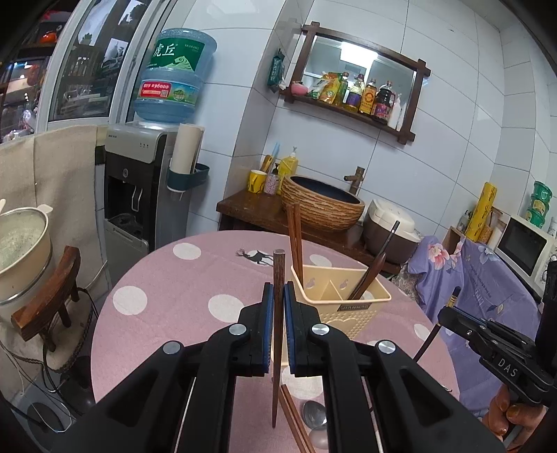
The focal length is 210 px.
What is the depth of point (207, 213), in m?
0.925
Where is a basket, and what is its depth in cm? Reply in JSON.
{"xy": [327, 288], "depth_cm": 30.6}
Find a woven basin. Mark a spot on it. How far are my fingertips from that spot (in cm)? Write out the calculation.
Where the fingertips would meet: at (278, 289), depth ≈ 13.1 cm
Woven basin: at (327, 206), depth ≈ 76.9 cm
Forward = object depth - fingertip depth = 76.9 - 13.1 = 63.8 cm
Right of the fingertips ≈ 17.9 cm
Down from the fingertips ≈ -13.5 cm
Total distance = √(forward² + right² + down²) = √(63.8² + 17.9² + (-13.5)²) = 67.6 cm
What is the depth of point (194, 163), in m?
0.659
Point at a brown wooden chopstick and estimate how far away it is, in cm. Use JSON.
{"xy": [292, 417], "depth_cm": 21.1}
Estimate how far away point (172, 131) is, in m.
0.596
